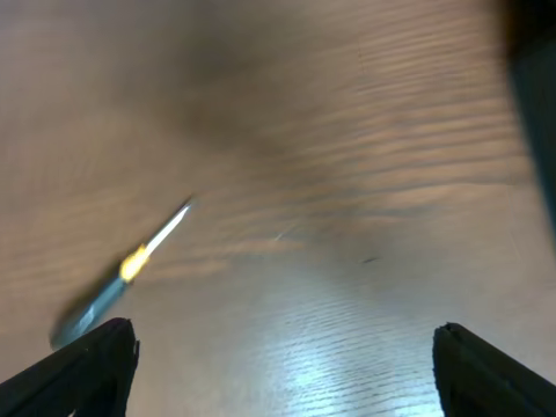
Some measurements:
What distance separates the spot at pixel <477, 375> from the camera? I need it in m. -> Maybe 0.073 metres.
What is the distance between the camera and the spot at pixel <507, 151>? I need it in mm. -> Around 285 millimetres.
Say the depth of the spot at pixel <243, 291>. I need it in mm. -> Looks like 292 millimetres.
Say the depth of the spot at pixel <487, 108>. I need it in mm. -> Looks like 286 millimetres.
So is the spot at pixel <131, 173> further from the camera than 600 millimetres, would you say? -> No.
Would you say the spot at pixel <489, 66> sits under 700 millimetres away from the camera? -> Yes.
